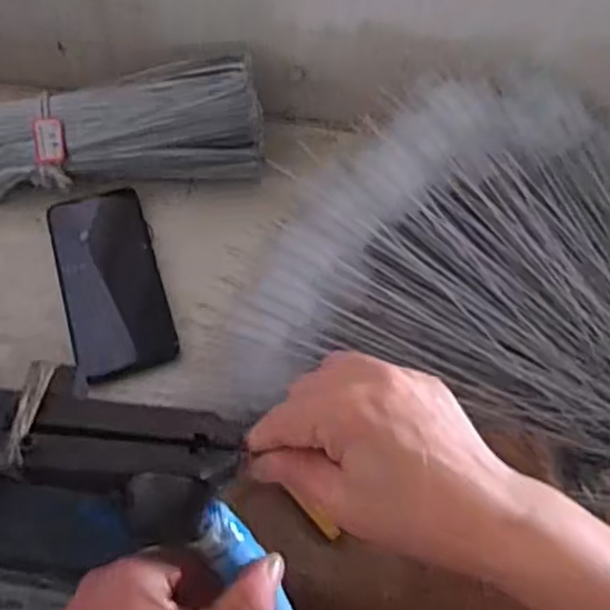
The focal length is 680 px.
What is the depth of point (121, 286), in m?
0.557
